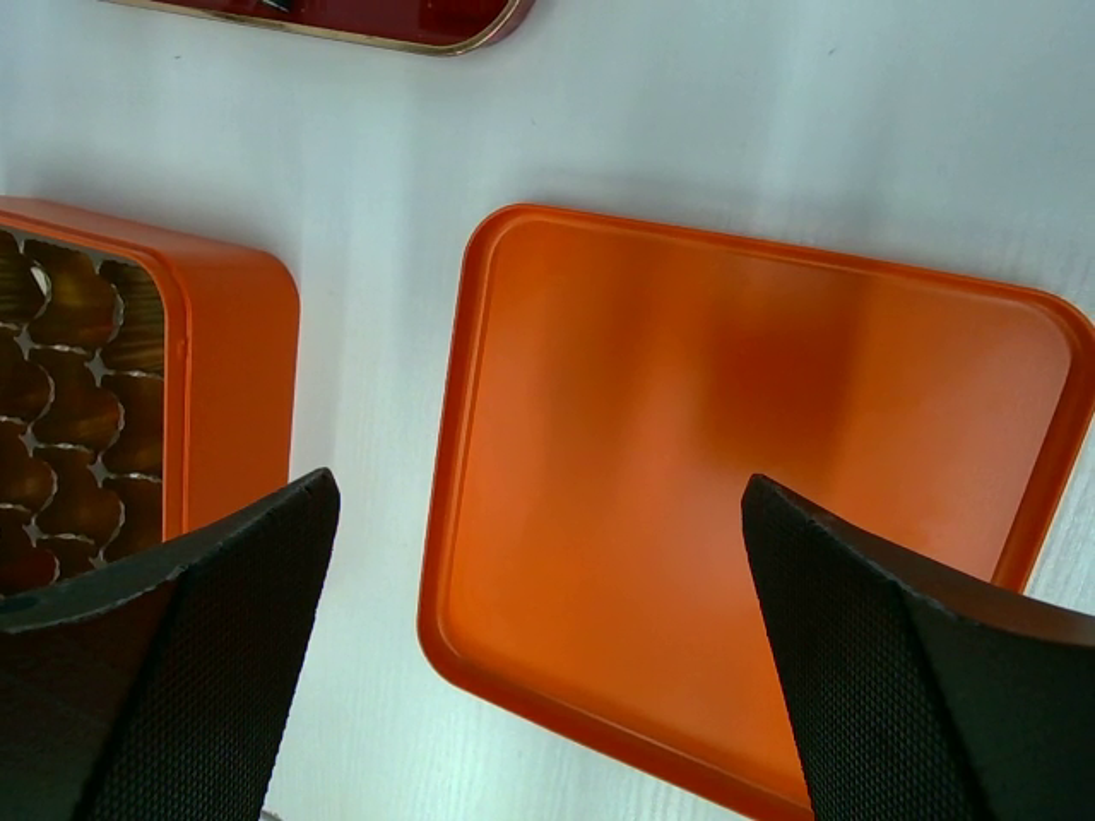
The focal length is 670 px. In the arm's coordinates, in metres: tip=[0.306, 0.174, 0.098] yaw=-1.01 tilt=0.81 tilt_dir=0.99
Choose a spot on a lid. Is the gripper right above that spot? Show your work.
Lid: at (644, 366)
Going straight down, the gripper lands at: (640, 428)
Gap right in the picture ≈ 0.000 m
Gap up in the picture ≈ 0.021 m
Picture right, in the arm's axes = (cos(yaw), sin(yaw)) = (cos(-1.01), sin(-1.01)) = (0.532, -0.847)
Picture up, in the arm's axes = (-sin(yaw), cos(yaw)) = (0.847, 0.532)
Move = gap right × picture right + gap up × picture up = 0.000 × (0.532, -0.847) + 0.021 × (0.847, 0.532) = (0.018, 0.011) m
Goal = tip + move = (0.306, 0.174) + (0.018, 0.011) = (0.324, 0.185) m
Length of the move = √(0.018² + 0.011²) = 0.021 m
Lined up (within 0.02 m)? 0.021 ≥ 0.02, so no
